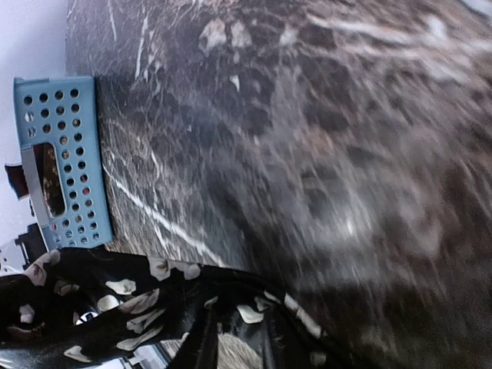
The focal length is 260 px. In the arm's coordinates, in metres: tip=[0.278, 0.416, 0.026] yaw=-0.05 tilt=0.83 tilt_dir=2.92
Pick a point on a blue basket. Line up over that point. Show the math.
Blue basket: pixel (55, 109)
Where the gripper would land: (249, 312)
Gap right in the image ~ -0.218 m
Gap up in the image ~ 0.084 m
Image right, in the arm's axes = (cos(yaw), sin(yaw)) = (cos(-0.05), sin(-0.05)) = (0.999, -0.050)
Image up, in the arm's axes = (-sin(yaw), cos(yaw)) = (0.050, 0.999)
Move = gap right * image right + gap up * image up = -0.218 * (0.999, -0.050) + 0.084 * (0.050, 0.999) = (-0.214, 0.095) m
New position = tip + move = (0.278, 0.416) + (-0.214, 0.095) = (0.064, 0.511) m
Length of the move = sqrt((-0.214)**2 + 0.095**2) = 0.234 m
Lined up before moving (within 0.02 m)? 0.234 >= 0.02, so no
